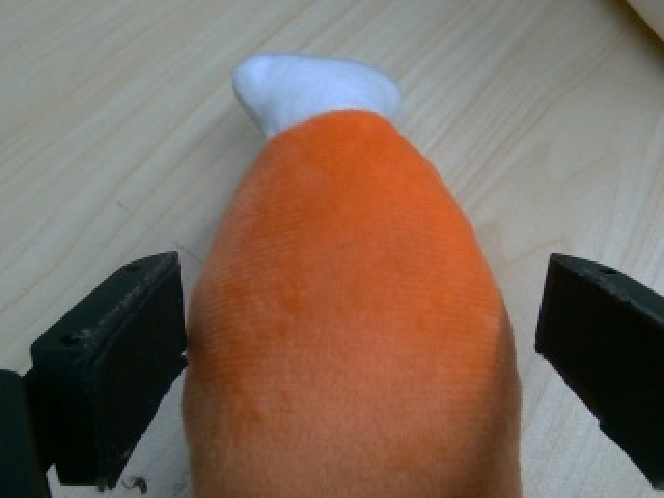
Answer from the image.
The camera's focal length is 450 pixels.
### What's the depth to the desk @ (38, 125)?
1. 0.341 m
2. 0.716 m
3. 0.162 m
3

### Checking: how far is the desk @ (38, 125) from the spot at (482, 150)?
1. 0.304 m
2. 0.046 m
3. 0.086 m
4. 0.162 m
4

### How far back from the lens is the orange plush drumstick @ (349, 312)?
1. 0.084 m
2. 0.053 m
1

